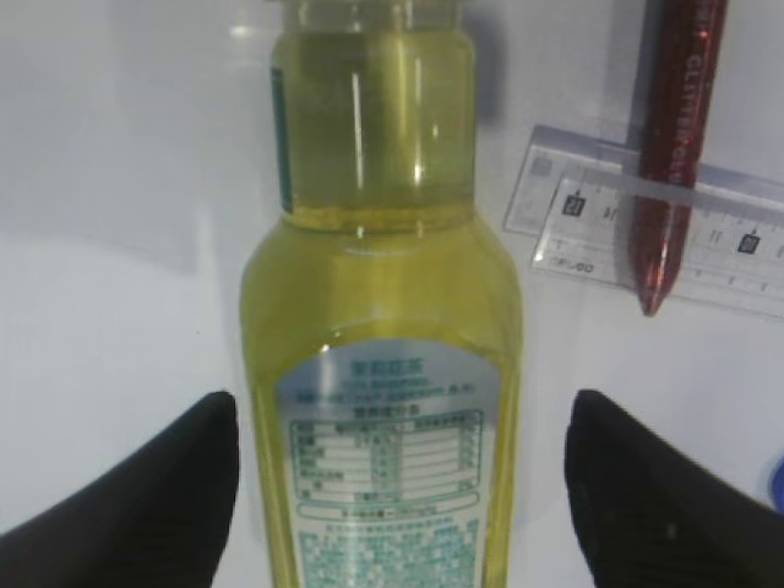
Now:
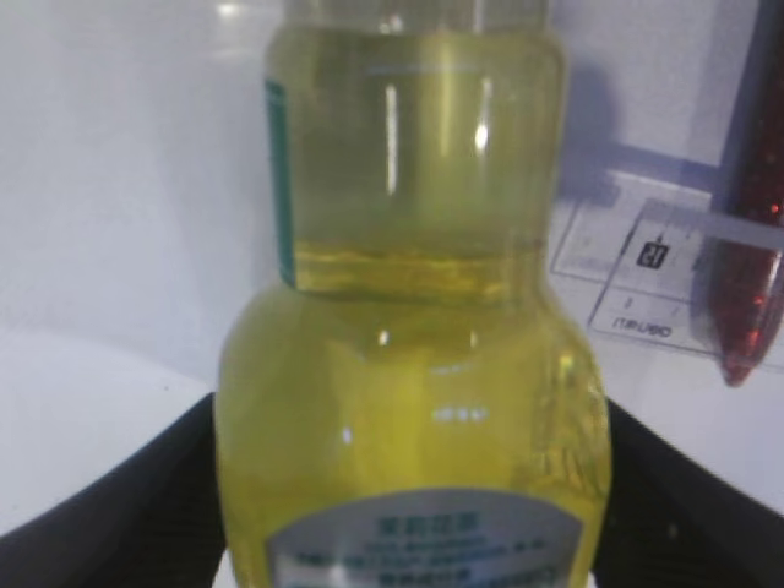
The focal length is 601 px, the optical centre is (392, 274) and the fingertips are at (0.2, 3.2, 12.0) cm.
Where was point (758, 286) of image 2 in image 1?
[660, 230]
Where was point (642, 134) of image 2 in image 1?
[565, 120]
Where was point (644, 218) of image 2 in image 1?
[566, 177]
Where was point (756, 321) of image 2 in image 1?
[661, 259]
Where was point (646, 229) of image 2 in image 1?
[570, 189]
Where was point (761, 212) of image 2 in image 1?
[655, 174]
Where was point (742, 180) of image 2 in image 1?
[642, 152]
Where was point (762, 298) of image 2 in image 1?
[663, 240]
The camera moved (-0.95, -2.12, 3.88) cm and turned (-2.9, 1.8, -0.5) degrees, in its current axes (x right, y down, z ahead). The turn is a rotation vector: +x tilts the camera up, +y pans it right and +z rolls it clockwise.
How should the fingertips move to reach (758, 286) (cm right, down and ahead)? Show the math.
Same point in image 1: (660, 230)
Lens distortion: small
With the camera's turn undone = (660, 230) rotated by (2.9, -1.8, 0.5) degrees = (639, 202)
Parallax in x = 639 - 758 = -119 px
Pixels from centre = 639 - 392 = 247 px
Depth = (focal length * move right - pixels from centre * move ahead) / parallax = (601 * (-0.95) - 247 * 3.88) / (-119) = (-570.95 - 958.36) / (-119) = -1529.31 / (-119) = 12.9 cm
Right of the camera = (x - centre x) * depth / focal length = (758 - 392) * 12.9 / 601 = 7.9 cm
Down from the camera = (y - centre y) * depth / focal length = (286 - 274) * 12.9 / 601 = 0.3 cm
Offset = (right, down, depth) - fingertips = (7.9, 0.3, 12.9) - (0.2, 3.2, 12.0) = (7.7, -2.9, 0.9) cm
Between the fingers? no
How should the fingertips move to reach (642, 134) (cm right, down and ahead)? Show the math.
Same point in image 1: (565, 120)
Lens distortion: small
With the camera's turn undone = (565, 120) rotated by (2.9, -1.8, 0.5) degrees = (549, 90)
Parallax in x = 549 - 642 = -93 px
Pixels from centre = 549 - 392 = 157 px
Depth = (focal length * move right - pixels from centre * move ahead) / parallax = (601 * (-0.95) - 157 * 3.88) / (-93) = (-570.95 - 609.16) / (-93) = -1180.11 / (-93) = 12.7 cm
Right of the camera = (x - centre x) * depth / focal length = (642 - 392) * 12.7 / 601 = 5.3 cm
Down from the camera = (y - centre y) * depth / focal length = (134 - 274) * 12.7 / 601 = -3.0 cm
Offset = (right, down, depth) - fingertips = (5.3, -3.0, 12.7) - (0.2, 3.2, 12.0) = (5.1, -6.2, 0.7) cm
Between the fingers? no
